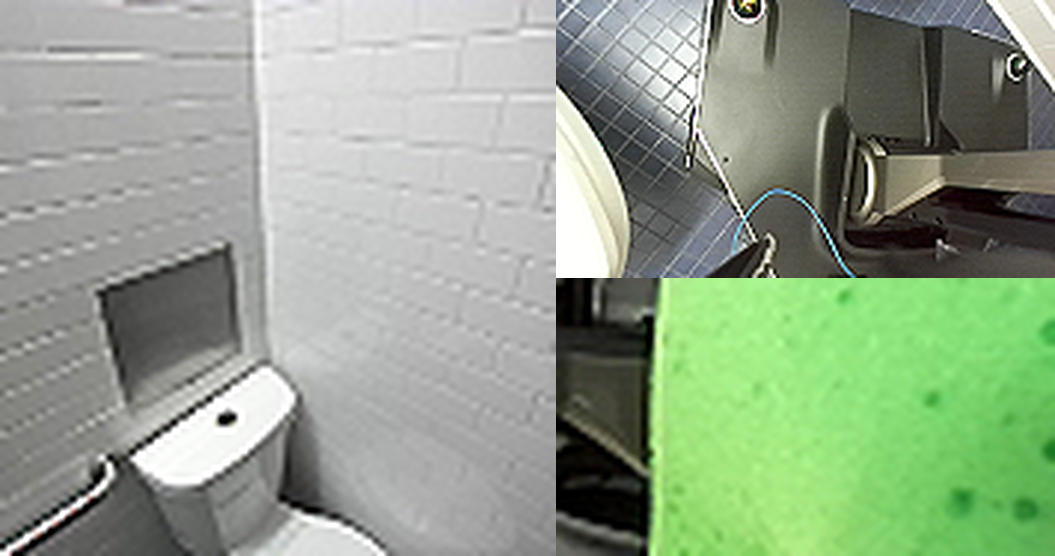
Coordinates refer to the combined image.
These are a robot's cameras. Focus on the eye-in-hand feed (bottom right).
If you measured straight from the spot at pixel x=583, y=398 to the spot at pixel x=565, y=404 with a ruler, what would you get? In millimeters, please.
11 mm

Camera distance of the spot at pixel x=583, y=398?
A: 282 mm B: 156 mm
A

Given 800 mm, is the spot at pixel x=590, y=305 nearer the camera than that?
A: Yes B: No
A

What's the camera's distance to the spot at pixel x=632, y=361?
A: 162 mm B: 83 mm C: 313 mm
C

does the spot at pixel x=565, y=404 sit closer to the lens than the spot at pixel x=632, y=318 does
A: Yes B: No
A

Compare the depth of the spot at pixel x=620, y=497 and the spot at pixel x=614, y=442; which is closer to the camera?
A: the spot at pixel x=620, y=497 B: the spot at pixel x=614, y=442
B

